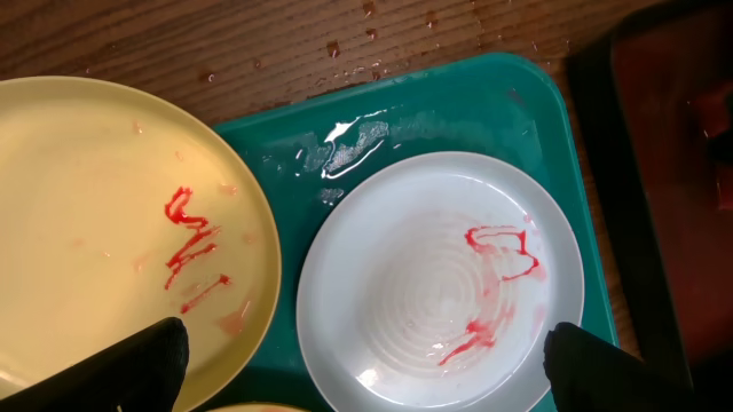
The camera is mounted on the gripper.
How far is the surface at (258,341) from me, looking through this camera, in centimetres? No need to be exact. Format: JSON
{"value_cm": 21}
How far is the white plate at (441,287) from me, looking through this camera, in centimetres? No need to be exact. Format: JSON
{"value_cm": 24}
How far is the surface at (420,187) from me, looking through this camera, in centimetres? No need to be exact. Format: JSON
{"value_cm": 23}
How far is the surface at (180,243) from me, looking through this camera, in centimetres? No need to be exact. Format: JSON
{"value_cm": 21}
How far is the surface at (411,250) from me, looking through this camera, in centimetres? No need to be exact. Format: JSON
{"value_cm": 24}
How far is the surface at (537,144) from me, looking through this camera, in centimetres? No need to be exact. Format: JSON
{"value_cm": 25}
